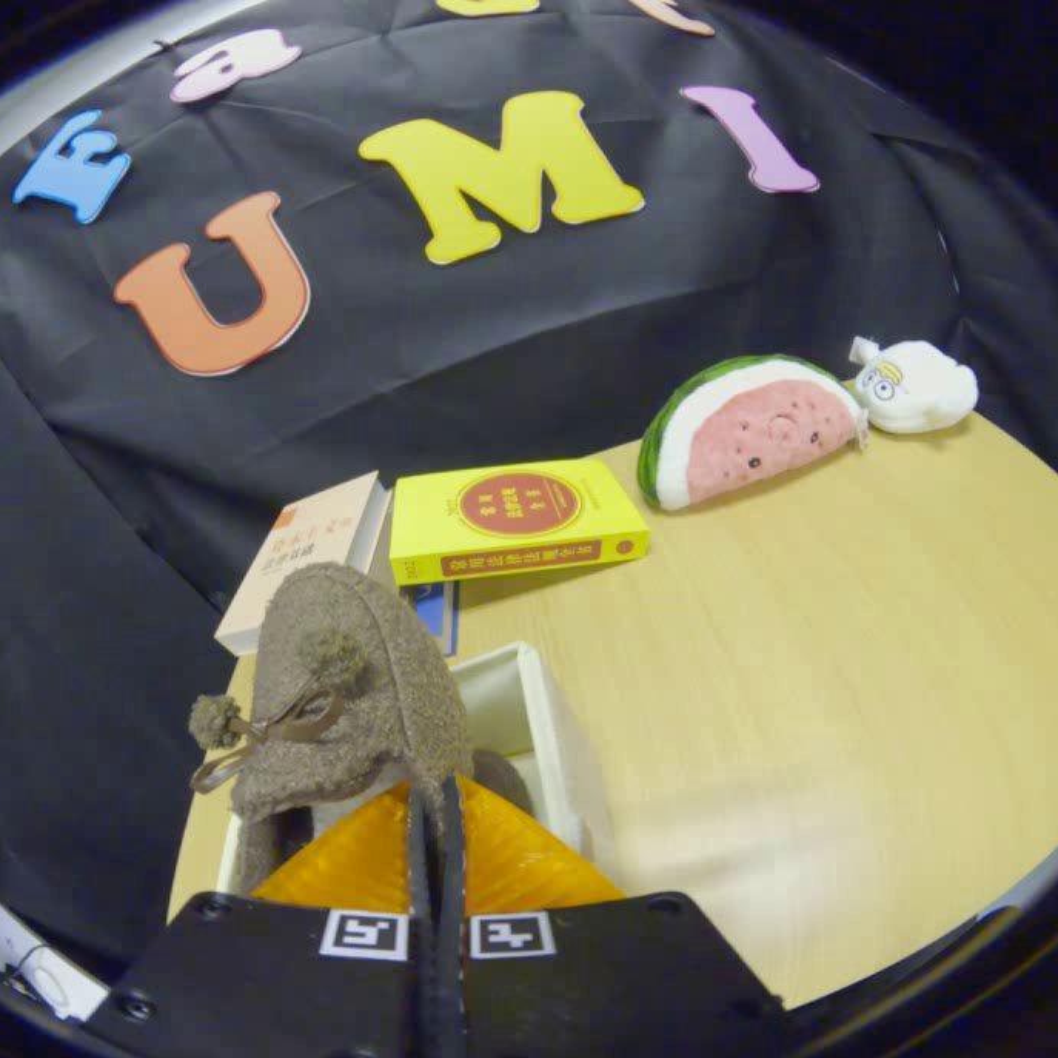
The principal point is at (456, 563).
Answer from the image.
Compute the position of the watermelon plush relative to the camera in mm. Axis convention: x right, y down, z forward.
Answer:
(323, -168, 456)
